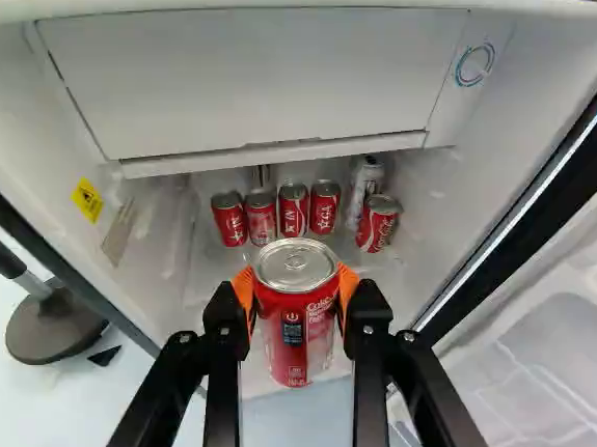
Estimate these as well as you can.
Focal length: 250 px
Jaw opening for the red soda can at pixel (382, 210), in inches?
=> Close to 2.4 in.
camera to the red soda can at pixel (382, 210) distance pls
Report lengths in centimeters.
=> The red soda can at pixel (382, 210) sits about 42.1 cm away.
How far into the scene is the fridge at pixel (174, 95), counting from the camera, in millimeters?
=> That's 198 mm.
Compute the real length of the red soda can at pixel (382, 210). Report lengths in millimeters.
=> It comes to about 106 mm.
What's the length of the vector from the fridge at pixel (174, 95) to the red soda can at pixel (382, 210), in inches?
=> Best guess: 13.4 in.
